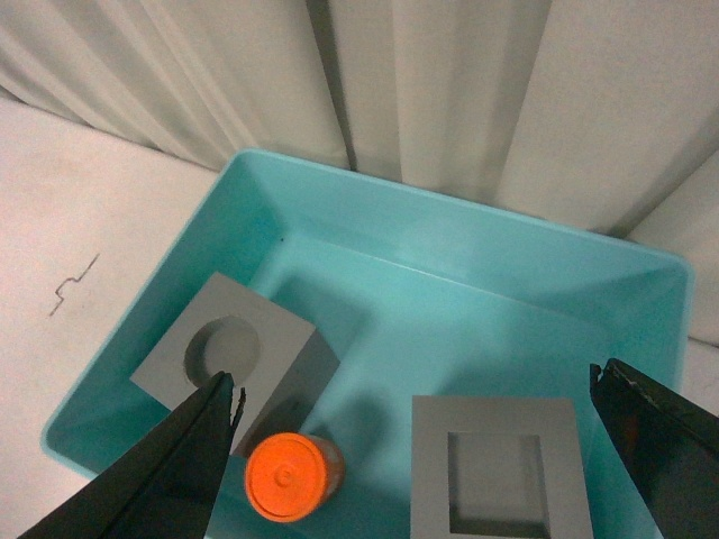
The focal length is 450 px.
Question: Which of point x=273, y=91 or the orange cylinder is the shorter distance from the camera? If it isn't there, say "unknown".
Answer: The orange cylinder, it seems.

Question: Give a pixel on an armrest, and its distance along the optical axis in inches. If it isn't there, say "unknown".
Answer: unknown

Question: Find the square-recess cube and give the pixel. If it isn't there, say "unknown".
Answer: x=500, y=473

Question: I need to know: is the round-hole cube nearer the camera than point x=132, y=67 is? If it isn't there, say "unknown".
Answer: yes

